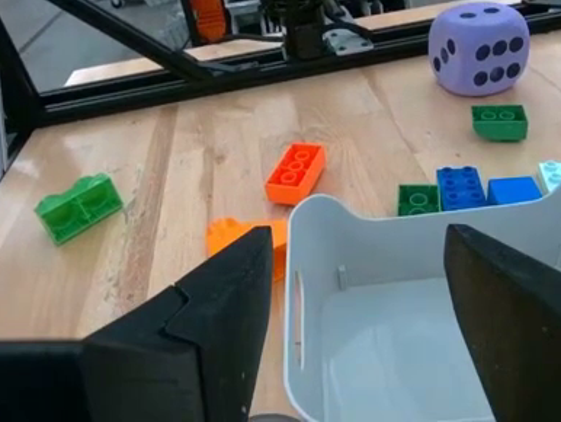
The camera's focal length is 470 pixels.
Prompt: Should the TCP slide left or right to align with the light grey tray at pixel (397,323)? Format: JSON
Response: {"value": "right"}

